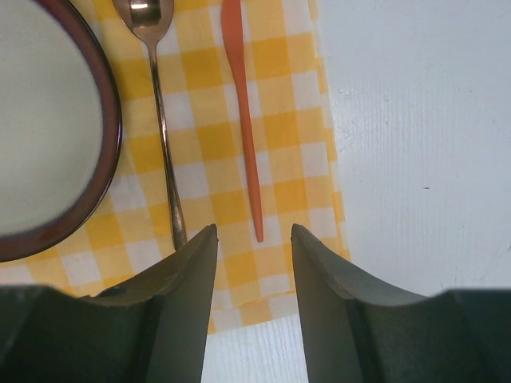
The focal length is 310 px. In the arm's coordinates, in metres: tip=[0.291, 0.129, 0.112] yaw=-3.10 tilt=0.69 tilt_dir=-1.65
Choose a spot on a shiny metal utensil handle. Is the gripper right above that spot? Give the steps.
Shiny metal utensil handle: pixel (174, 205)
Where the gripper would land: (243, 195)
Offset right in the image: about -0.052 m
Offset up in the image: about -0.006 m
Image right, in the arm's axes = (cos(yaw), sin(yaw)) = (cos(-3.10), sin(-3.10)) = (-0.999, -0.042)
Image up, in the arm's axes = (-sin(yaw), cos(yaw)) = (0.042, -0.999)
Move = offset right * image right + offset up * image up = -0.052 * (-0.999, -0.042) + (-0.006) * (0.042, -0.999) = (0.052, 0.008) m
New position = tip + move = (0.291, 0.129) + (0.052, 0.008) = (0.343, 0.137) m
Distance to move = sqrt(0.052^2 + 0.008^2) = 0.053 m
Lined up (within 0.02 m)? 0.053 >= 0.02, so no
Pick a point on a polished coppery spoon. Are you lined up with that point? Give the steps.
Polished coppery spoon: pixel (148, 17)
Where the gripper would land: (243, 195)
Offset right in the image: about -0.058 m
Offset up in the image: about 0.119 m
Image right, in the arm's axes = (cos(yaw), sin(yaw)) = (cos(-3.10), sin(-3.10)) = (-0.999, -0.042)
Image up, in the arm's axes = (-sin(yaw), cos(yaw)) = (0.042, -0.999)
Move = offset right * image right + offset up * image up = -0.058 * (-0.999, -0.042) + 0.119 * (0.042, -0.999) = (0.063, -0.116) m
New position = tip + move = (0.291, 0.129) + (0.063, -0.116) = (0.354, 0.013) m
Distance to move = sqrt(0.063^2 + (-0.116)^2) = 0.132 m
Lined up (within 0.02 m)? 0.132 >= 0.02, so no
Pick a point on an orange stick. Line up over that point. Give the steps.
Orange stick: pixel (236, 55)
Where the gripper would land: (243, 195)
Offset right in the image: about -0.003 m
Offset up in the image: about 0.100 m
Image right, in the arm's axes = (cos(yaw), sin(yaw)) = (cos(-3.10), sin(-3.10)) = (-0.999, -0.042)
Image up, in the arm's axes = (-sin(yaw), cos(yaw)) = (0.042, -0.999)
Move = offset right * image right + offset up * image up = -0.003 * (-0.999, -0.042) + 0.100 * (0.042, -0.999) = (0.007, -0.100) m
New position = tip + move = (0.291, 0.129) + (0.007, -0.100) = (0.298, 0.029) m
Distance to move = sqrt(0.007^2 + (-0.100)^2) = 0.100 m
Lined up to begin with (within 0.02 m)? 0.100 >= 0.02, so no
